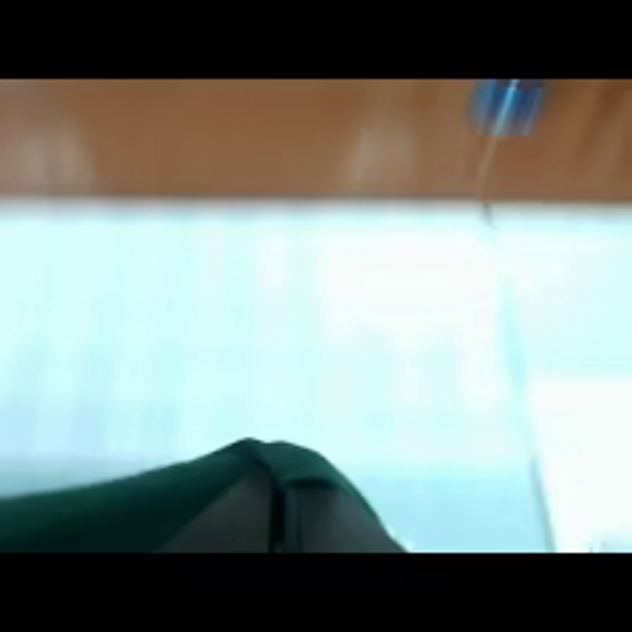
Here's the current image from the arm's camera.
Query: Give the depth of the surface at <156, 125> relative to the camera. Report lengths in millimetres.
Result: 771 millimetres.
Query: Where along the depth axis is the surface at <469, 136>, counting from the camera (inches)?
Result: 29.1 inches.
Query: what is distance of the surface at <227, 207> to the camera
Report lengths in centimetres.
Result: 81.7 centimetres.
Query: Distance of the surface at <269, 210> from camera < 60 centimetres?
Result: No.
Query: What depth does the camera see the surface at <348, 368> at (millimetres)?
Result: 715 millimetres.
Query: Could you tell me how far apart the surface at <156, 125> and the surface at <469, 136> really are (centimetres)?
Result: 36.6 centimetres.
